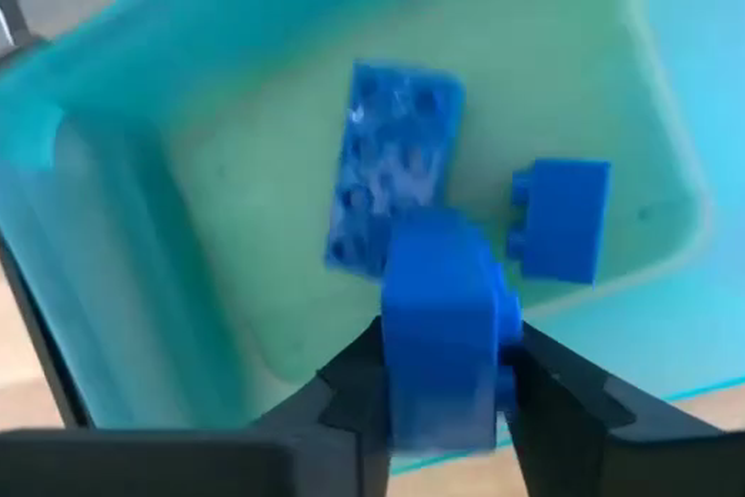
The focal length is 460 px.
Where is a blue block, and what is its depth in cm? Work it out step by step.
Pixel: (406, 100)
Edge pixels: (376, 276), (411, 68)
Size in the image = sqrt((411 - 376)^2 + (276 - 68)^2) = 211 px
Actual size ≈ 6.3 cm
Depth = focal length * actual size / size in the image = 460 * 6.3 / 211 = 13.7 cm
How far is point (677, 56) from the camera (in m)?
0.141
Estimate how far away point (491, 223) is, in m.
0.160
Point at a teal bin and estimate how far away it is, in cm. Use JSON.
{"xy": [151, 134], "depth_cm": 17.3}
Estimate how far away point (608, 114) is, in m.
0.147
